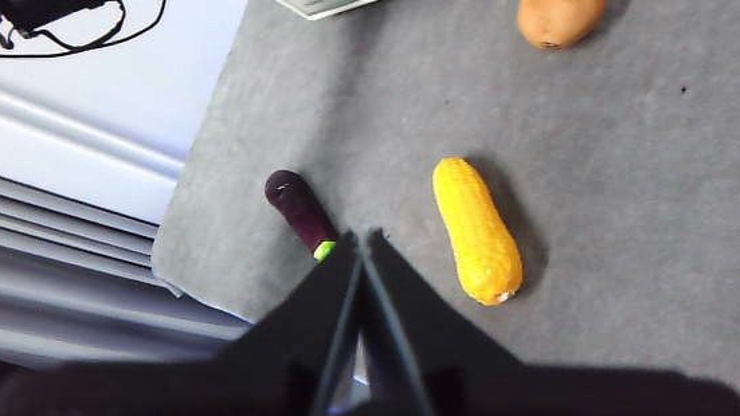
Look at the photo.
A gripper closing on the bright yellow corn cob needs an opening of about 4.0 centimetres.
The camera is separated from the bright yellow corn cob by 42.5 centimetres.
